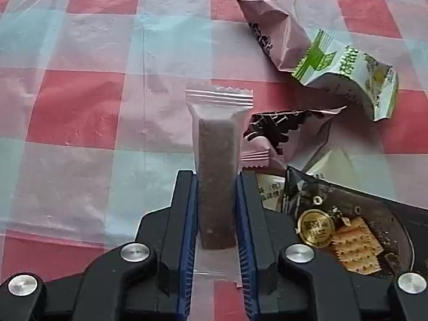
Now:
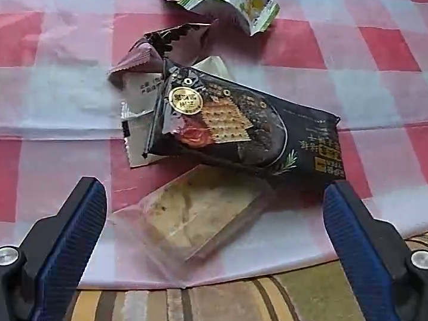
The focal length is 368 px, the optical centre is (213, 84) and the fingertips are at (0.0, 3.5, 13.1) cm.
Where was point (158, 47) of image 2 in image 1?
[271, 137]
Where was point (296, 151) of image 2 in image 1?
[422, 273]
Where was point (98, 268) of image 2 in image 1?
out of view
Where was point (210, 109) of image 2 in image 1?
[341, 236]
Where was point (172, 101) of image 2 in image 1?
[301, 230]
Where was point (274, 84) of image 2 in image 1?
[394, 178]
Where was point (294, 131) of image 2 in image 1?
[420, 248]
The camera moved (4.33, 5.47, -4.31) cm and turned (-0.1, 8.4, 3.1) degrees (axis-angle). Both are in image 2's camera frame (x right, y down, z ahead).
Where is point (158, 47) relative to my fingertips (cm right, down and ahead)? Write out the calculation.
Same point in image 1: (271, 137)
Lens distortion: small
Corrected for the turn = (271, 137) rotated by (0.1, -8.4, -3.1) degrees = (219, 134)
Parallax in y = 134 - 47 = 87 px
Pixels from centre = 134 - 84 = 50 px
Depth = (focal length × move down - pixels from centre × move ahead) / parallax = (368 × 5.47 - 50 × (-4.31)) / 87 = (2012.96 - (-215.5)) / 87 = 2228.46 / 87 = 25.6 cm
Right of the camera = (x - centre x) × depth / focal length = (158 - 213) × 25.6 / 368 = -3.8 cm
Down from the camera = (y - centre y) × depth / focal length = (47 - 84) × 25.6 / 368 = -2.6 cm
Offset = (right, down, depth) - fingertips = (-3.8, -2.6, 25.6) - (0.0, 3.5, 13.1) = (-3.8, -6.1, 12.5) cm
Between the fingers? no
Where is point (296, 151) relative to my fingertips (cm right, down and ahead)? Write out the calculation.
Same point in image 1: (422, 273)
Lens distortion: too large to triangulate
Depth ≈ 21.2 cm
Right of the camera ≈ 5.0 cm
Down from the camera ≈ 4.0 cm
Offset = (right, down, depth) - fingertips = (5.0, 4.0, 21.2) - (0.0, 3.5, 13.1) = (5.0, 0.5, 8.1) cm
Between the fingers? no
